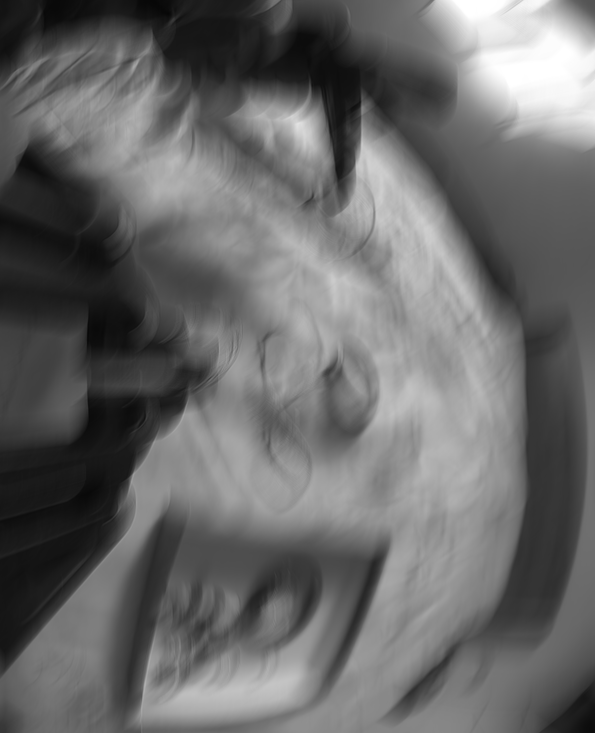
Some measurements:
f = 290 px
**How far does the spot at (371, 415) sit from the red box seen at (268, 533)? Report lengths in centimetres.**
16.6 centimetres.

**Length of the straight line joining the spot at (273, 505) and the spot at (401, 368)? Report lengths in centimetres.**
25.7 centimetres.

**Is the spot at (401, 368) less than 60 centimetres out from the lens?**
Yes.

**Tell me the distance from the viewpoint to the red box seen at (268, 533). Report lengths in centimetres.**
15.9 centimetres.

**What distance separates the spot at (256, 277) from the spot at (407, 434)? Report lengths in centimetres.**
27.3 centimetres.

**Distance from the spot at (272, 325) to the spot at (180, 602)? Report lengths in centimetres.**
22.9 centimetres.

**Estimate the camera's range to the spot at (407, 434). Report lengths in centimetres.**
36.0 centimetres.

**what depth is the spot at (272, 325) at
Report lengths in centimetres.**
24.2 centimetres.

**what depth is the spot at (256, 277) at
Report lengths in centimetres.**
24.3 centimetres.

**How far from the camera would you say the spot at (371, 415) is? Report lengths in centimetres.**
28.6 centimetres.

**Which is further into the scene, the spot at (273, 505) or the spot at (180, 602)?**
The spot at (273, 505).

